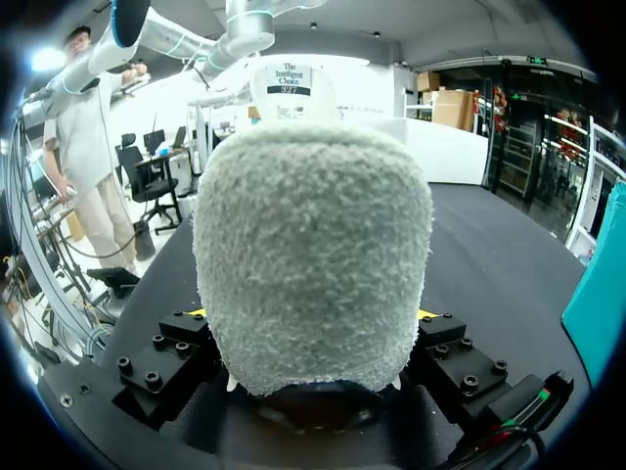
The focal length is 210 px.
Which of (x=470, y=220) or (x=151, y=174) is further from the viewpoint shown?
(x=151, y=174)

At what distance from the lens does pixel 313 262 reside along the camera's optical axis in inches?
1.72

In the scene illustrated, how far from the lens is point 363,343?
0.048m

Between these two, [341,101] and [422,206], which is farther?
[341,101]

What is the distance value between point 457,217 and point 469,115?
10.957 ft

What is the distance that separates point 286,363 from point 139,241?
74.09 inches

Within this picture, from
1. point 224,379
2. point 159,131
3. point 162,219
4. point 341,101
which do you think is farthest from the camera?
point 341,101

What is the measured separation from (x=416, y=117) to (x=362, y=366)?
5258 millimetres

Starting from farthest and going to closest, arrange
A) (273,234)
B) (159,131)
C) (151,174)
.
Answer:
(159,131) → (151,174) → (273,234)

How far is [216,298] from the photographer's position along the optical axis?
5.0 centimetres

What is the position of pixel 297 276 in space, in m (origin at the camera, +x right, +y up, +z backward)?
(-0.004, -0.010, -0.044)

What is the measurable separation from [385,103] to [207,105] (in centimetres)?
404.8

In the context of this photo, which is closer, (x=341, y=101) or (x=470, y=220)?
(x=470, y=220)

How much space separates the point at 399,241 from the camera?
47 mm

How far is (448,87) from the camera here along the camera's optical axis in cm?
297.3

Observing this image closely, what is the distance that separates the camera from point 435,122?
2.749 m

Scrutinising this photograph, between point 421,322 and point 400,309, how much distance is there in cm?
3.4

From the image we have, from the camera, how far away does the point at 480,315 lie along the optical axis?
11.5 centimetres

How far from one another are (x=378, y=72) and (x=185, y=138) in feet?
14.043

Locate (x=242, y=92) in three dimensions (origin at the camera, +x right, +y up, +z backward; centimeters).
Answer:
(-56.4, 107.7, -127.9)

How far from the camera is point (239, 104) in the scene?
145.2 centimetres

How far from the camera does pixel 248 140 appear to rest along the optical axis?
4.2 cm

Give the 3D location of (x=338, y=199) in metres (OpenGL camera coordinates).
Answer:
(0.005, 0.007, -0.042)
